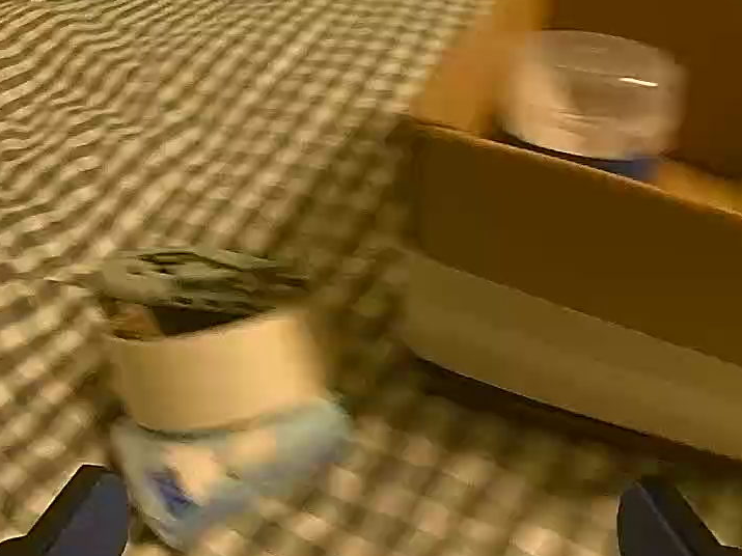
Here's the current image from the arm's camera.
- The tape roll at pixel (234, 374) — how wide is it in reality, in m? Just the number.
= 0.032
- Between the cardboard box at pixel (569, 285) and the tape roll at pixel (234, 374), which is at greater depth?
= tape roll
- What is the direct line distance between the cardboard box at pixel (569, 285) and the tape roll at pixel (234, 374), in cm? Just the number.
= 10.1
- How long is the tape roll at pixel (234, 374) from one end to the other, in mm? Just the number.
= 69
